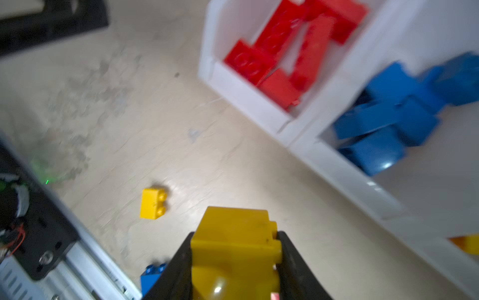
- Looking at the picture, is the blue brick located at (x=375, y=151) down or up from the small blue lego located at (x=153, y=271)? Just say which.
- Up.
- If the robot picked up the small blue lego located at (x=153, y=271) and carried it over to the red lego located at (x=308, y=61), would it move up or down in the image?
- Up.
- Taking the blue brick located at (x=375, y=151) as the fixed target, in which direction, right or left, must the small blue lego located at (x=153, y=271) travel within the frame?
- Right.
